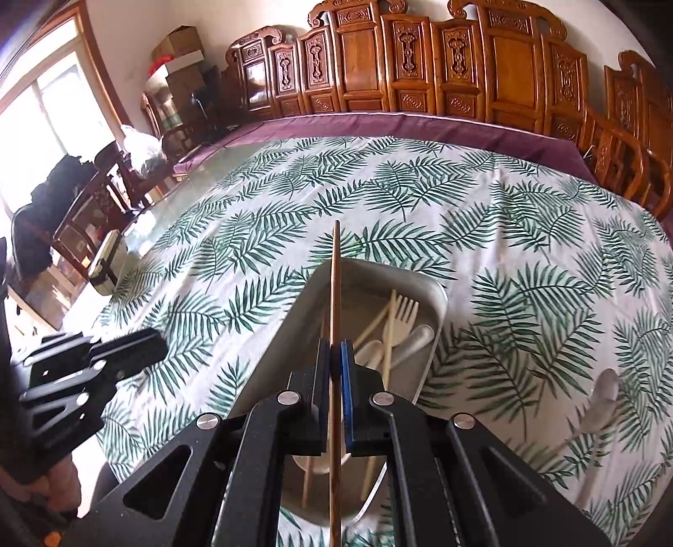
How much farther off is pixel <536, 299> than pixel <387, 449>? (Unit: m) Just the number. 0.154
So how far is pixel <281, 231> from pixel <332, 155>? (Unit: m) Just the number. 0.251
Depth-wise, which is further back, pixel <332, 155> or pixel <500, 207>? pixel <332, 155>
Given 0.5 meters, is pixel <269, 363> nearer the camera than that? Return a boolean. true
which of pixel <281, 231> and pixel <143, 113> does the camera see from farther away pixel <143, 113>
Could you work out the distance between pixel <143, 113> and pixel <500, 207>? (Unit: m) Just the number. 2.163
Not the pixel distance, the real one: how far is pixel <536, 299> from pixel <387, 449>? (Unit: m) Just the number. 0.258
